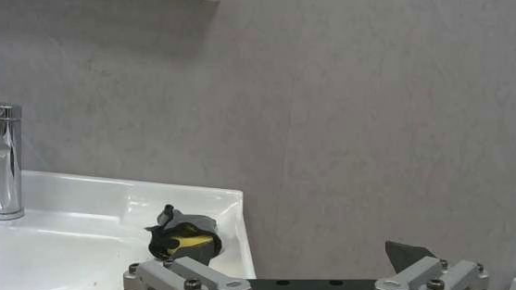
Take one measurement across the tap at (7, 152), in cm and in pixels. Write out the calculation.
Physical size ≈ 19.5 cm
Edges: (7, 104), (7, 220)
Apparent size = 220 − 104 = 116 px
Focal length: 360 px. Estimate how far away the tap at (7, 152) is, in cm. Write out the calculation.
Distance from the camera = focal length × physical size / apparent size = 360 × 19.5 / 116 = 60.5 cm
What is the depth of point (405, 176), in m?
0.816
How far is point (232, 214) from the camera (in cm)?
68.5
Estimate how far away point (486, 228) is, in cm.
87.0
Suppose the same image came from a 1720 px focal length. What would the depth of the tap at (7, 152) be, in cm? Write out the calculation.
Distance from the camera = focal length × physical size / apparent size = 1720 × 19.5 / 116 = 289.1 cm
